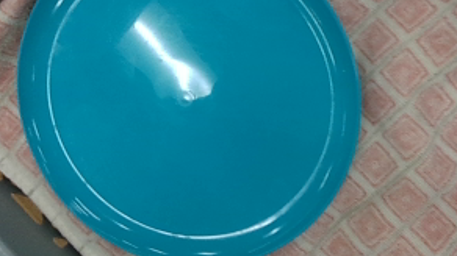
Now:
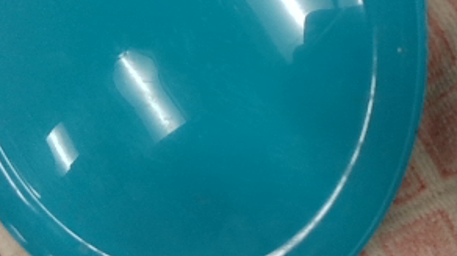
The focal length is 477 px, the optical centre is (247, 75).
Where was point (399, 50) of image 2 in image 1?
[345, 70]
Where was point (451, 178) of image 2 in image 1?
[376, 124]
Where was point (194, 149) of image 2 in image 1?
[244, 148]
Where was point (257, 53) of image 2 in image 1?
[273, 87]
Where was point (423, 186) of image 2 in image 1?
[365, 132]
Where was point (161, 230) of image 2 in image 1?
[230, 204]
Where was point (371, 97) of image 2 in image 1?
[335, 95]
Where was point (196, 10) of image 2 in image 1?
[234, 72]
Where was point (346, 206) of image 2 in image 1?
[335, 151]
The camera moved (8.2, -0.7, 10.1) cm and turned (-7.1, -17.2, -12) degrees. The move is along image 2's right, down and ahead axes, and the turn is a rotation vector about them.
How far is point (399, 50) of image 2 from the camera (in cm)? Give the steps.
Match in image 1: (345, 70)
Lens distortion: small
Without the rotation = (345, 70) rotated by (7.1, 17.2, 12) degrees = (515, 46)
Disparity in x = 515 - 399 = 116 px
Pixels from centre = 515 - 247 = 268 px
Depth = (focal length · move right - pixels from centre · move ahead) / disparity = (477 · 8.2 - 268 · 10.1) / 116 = (3911.4 - 2706.8) / 116 = 1204.6 / 116 = 10.4 cm
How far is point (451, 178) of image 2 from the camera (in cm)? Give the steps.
Match in image 1: (376, 124)
Lens distortion: small
Without the rotation = (376, 124) rotated by (7.1, 17.2, 12) degrees = (537, 113)
Disparity in x = 537 - 451 = 86 px
Pixels from centre = 537 - 247 = 290 px
Depth = (focal length · move right - pixels from centre · move ahead) / disparity = (477 · 8.2 - 290 · 10.1) / 86 = (3911.4 - 2929) / 86 = 982.4 / 86 = 11.4 cm
